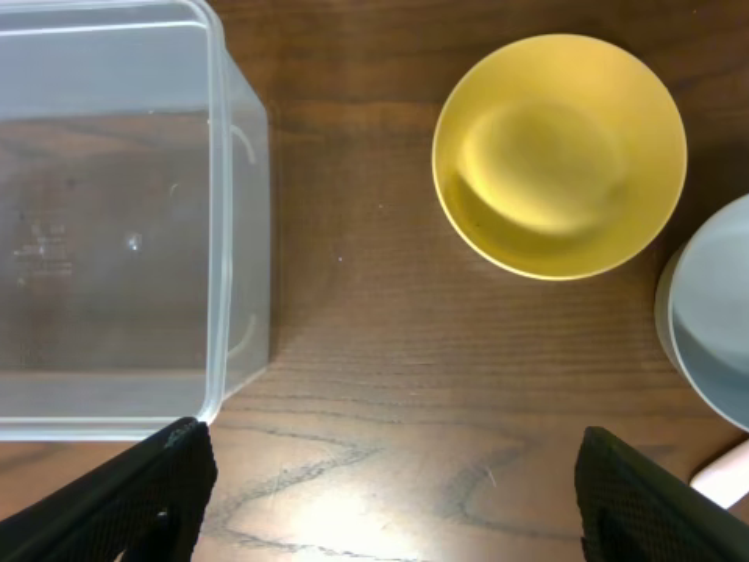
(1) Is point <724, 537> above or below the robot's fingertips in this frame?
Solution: below
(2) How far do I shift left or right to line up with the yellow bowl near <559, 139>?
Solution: right 9.5 cm
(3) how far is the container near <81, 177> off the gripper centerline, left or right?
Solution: left 19.0 cm
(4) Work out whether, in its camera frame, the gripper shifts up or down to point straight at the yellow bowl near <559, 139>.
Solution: up
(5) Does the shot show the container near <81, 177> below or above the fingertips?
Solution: above
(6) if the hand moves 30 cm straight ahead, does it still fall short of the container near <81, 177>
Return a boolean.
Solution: false
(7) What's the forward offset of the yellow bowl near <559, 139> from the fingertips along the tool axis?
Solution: ~22.0 cm
